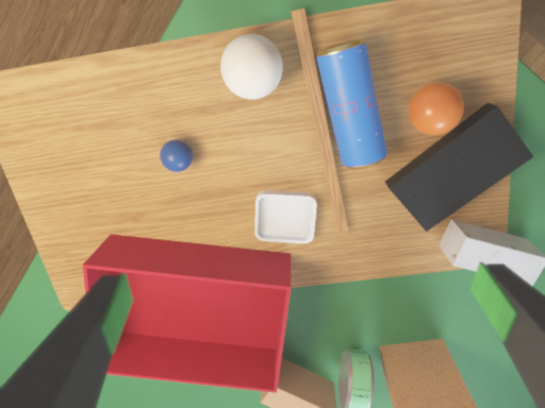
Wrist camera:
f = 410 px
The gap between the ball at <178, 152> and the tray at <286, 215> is 9.2 cm.
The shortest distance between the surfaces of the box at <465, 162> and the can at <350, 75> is 3.6 cm.
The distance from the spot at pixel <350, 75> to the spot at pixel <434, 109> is 9.6 cm.
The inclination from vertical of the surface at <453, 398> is 0 degrees.
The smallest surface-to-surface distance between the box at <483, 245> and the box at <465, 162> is 2.1 cm.
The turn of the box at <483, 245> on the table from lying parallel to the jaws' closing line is 16 degrees.
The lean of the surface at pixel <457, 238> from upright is 0 degrees.
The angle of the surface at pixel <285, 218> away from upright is 90 degrees.
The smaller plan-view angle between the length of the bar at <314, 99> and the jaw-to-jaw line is 77 degrees.
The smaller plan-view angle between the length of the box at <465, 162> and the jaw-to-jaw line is 41 degrees.
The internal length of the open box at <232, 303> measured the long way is 24.3 cm.
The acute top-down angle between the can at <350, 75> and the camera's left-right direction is 74 degrees.
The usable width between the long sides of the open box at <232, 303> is 16.3 cm.
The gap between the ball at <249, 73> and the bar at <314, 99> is 2.5 cm.
